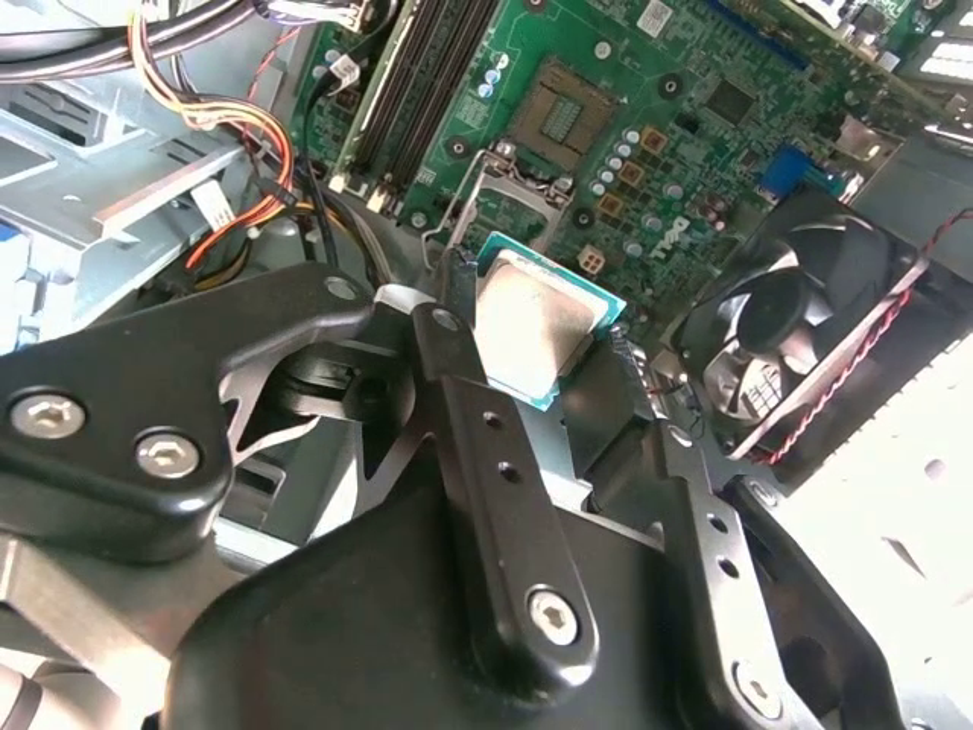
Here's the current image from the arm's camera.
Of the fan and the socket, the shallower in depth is the fan.
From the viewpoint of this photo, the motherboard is 29.2 centimetres away.
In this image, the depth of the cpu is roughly 14.9 centimetres.
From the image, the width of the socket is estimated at 4.1 centimetres.
